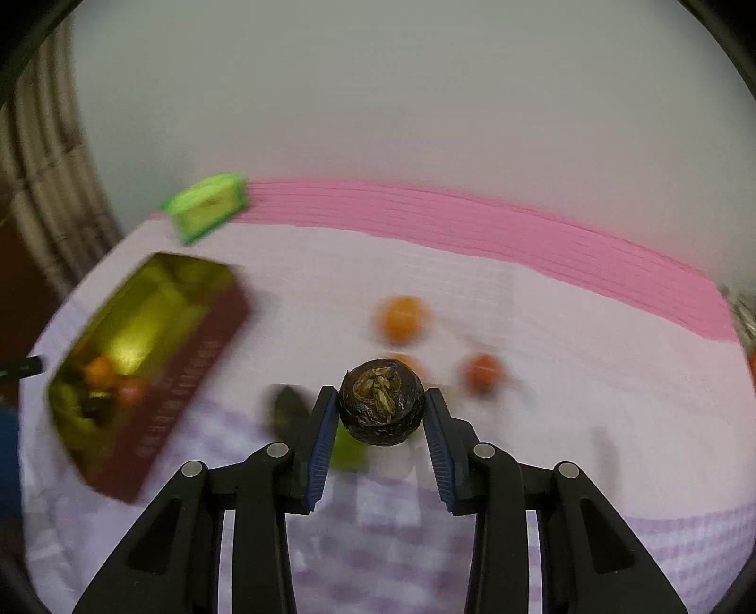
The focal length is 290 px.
I'm about to grab the dark wrinkled fruit seen at x=381, y=407. How wide is it?
=> 34 mm
Camera distance of the gold tin seen at x=189, y=350?
=> 192 mm
Is it the dark wrinkled fruit seen at x=381, y=407 or the tablecloth seen at x=567, y=378 that's farther from the camera?
=> the tablecloth
